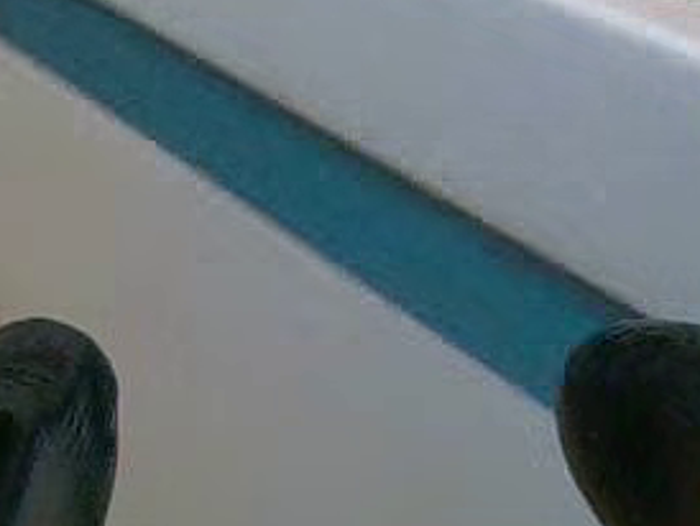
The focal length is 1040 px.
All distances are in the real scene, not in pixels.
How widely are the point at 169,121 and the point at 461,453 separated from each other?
10.1 centimetres

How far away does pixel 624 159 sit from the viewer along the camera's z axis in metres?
0.145

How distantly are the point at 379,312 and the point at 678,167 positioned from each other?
0.083 m

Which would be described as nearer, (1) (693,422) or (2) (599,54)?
(1) (693,422)

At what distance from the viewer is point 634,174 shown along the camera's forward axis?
144mm

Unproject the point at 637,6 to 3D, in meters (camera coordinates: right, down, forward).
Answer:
(0.039, -0.035, 0.146)

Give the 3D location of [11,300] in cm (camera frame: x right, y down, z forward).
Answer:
(-11.9, 1.3, 35.4)

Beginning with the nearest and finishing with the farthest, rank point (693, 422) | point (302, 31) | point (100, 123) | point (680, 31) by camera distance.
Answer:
point (693, 422)
point (680, 31)
point (302, 31)
point (100, 123)

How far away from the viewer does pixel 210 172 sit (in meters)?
0.236

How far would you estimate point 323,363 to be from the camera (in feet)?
0.765

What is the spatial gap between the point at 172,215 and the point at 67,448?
0.577 feet

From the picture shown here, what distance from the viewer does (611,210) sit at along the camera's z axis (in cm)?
14.8

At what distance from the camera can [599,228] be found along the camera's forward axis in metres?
0.151

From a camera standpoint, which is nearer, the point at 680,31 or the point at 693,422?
the point at 693,422

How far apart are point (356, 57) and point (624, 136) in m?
0.049

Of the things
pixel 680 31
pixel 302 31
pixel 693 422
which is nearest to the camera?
pixel 693 422

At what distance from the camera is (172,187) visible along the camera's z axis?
251 mm

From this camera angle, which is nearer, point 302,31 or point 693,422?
point 693,422

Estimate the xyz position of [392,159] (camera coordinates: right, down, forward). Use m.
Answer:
(0.007, -0.017, 0.174)

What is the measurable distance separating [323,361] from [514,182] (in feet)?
0.288

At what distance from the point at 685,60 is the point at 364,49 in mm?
54

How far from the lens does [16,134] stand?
11.87 inches

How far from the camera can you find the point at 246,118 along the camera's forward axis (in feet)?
0.720
